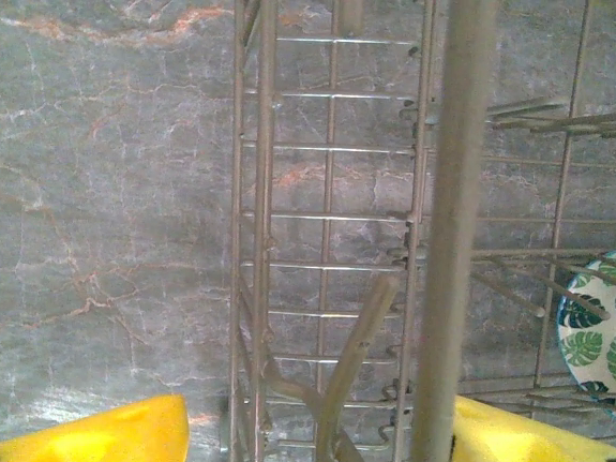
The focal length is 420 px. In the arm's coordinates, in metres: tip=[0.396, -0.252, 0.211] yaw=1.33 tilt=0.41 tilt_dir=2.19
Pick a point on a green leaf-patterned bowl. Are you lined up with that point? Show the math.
Green leaf-patterned bowl: pixel (604, 327)
Where the gripper would land: (221, 270)
Offset right in the picture ≈ 0.289 m
Offset up in the picture ≈ -0.058 m
Picture right, in the arm's axes = (cos(yaw), sin(yaw)) = (cos(1.33), sin(1.33)) = (0.238, 0.971)
Picture up, in the arm's axes = (-sin(yaw), cos(yaw)) = (-0.971, 0.238)
Move = offset right × picture right + offset up × picture up = 0.289 × (0.238, 0.971) + (-0.058) × (-0.971, 0.238) = (0.125, 0.267) m
Target = tip + move = (0.396, -0.252) + (0.125, 0.267) = (0.521, 0.015) m
Length of the move = √(0.125² + 0.267²) = 0.295 m
Lined up (within 0.02 m)? 0.295 ≥ 0.02, so no
